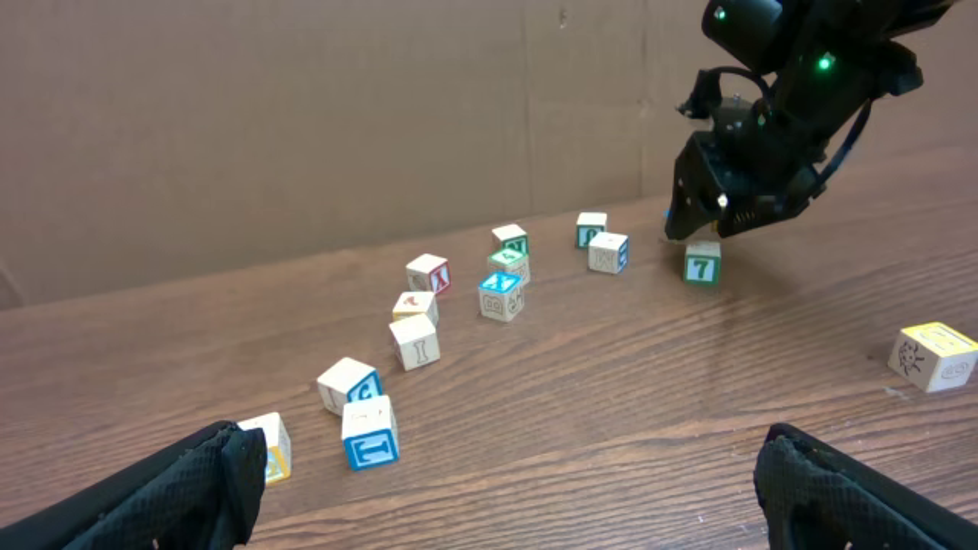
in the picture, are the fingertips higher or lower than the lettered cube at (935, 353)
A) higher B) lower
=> B
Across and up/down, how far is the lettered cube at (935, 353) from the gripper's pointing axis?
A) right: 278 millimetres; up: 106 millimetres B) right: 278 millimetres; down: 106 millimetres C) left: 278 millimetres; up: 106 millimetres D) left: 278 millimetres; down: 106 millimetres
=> B
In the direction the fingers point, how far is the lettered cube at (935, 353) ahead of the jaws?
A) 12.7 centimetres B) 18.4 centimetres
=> B
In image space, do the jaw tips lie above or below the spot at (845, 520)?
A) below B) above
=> B
